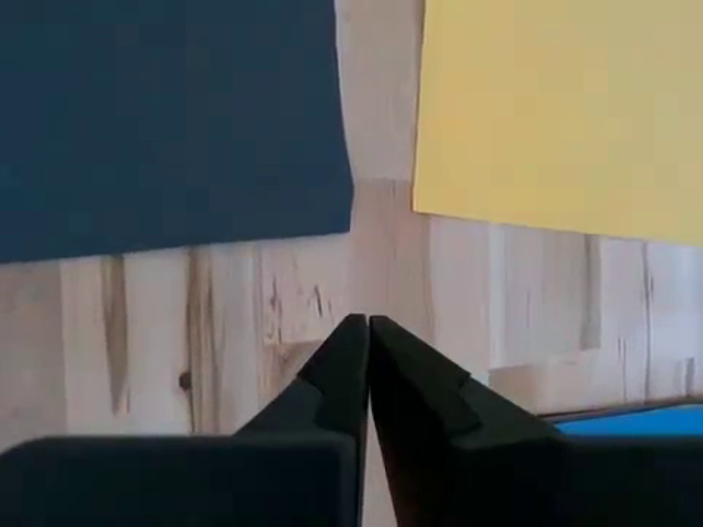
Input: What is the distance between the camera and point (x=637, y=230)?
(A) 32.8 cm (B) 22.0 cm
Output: (A) 32.8 cm
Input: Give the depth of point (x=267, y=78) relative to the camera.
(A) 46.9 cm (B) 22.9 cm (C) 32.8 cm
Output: (B) 22.9 cm
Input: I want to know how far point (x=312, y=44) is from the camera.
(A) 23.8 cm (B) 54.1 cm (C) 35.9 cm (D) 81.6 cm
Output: (A) 23.8 cm
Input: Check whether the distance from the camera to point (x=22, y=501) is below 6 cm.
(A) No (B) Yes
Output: (B) Yes
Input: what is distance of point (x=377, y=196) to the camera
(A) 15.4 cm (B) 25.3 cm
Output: (B) 25.3 cm
